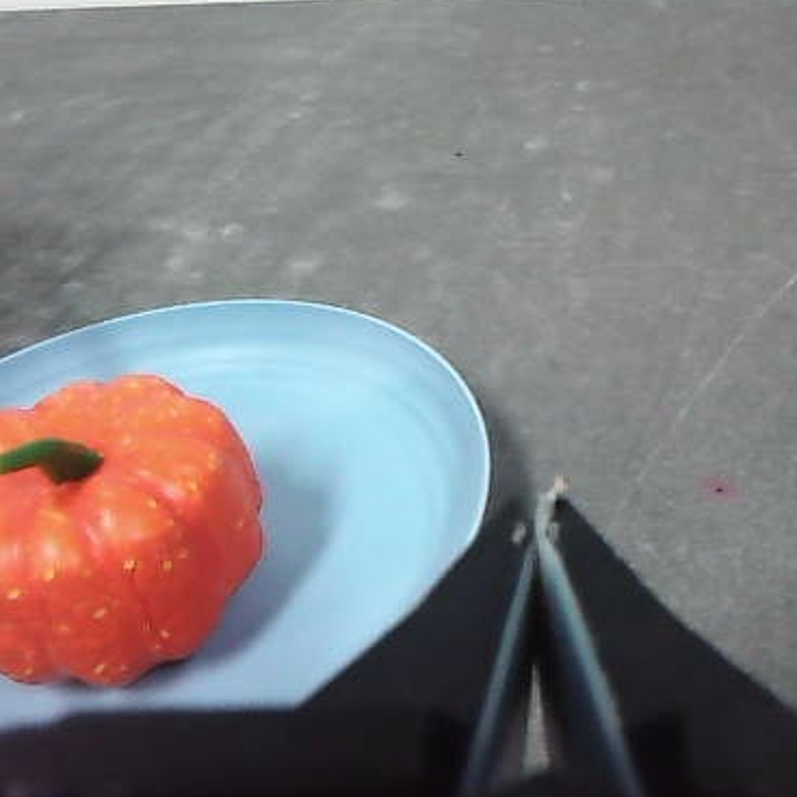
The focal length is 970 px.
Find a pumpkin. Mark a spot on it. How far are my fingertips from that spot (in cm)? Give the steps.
Where the fingertips would meet: at (536, 521), depth ≈ 13.4 cm
Pumpkin: at (89, 536), depth ≈ 22.3 cm
Ahead = object depth − fingertip depth = 22.3 − 13.4 = 8.9 cm
Right of the fingertips ≈ -10.1 cm
Down from the fingertips ≈ 2.0 cm
Straight-line distance = √(ahead² + right² + down²) = √(8.9² + (-10.1)² + 2.0²) = 13.6 cm
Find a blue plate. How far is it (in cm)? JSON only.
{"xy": [362, 427], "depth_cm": 32.5}
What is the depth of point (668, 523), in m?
0.28
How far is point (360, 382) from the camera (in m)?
0.34
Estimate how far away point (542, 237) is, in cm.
42.9
